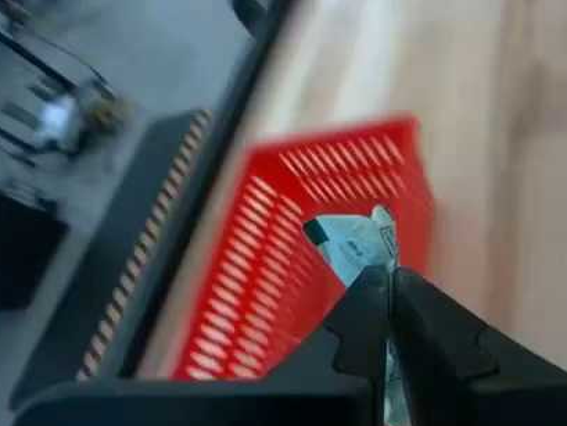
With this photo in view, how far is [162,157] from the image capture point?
2.244m

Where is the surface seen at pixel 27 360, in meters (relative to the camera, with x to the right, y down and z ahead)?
(-1.078, 0.626, 2.082)

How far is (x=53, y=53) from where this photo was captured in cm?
357.5

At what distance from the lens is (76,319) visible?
2.002 metres

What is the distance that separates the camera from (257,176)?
27.6 cm

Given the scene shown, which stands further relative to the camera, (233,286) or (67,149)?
(67,149)

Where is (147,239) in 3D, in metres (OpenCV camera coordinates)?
(-0.557, 0.109, 1.976)

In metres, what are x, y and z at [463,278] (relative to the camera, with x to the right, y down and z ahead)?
(0.090, 0.033, 0.214)

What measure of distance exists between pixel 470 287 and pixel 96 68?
3749 mm

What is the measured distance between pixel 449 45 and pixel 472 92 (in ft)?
0.168

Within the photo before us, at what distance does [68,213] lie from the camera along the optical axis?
8.443 feet

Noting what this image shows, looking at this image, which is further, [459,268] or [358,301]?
[459,268]

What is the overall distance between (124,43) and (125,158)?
1.352 metres

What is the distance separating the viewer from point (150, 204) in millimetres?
2101

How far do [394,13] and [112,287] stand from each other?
1.844 m

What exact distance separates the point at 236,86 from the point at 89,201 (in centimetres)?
228.4

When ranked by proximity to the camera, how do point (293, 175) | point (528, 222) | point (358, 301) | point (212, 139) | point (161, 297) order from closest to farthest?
point (358, 301), point (528, 222), point (293, 175), point (161, 297), point (212, 139)

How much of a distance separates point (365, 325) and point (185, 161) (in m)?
2.099

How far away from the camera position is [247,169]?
10.72 inches

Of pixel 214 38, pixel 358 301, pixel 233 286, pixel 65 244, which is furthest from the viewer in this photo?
pixel 214 38

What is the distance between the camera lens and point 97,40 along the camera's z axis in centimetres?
376.3

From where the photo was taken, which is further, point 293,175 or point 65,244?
point 65,244

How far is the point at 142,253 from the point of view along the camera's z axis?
1951 millimetres
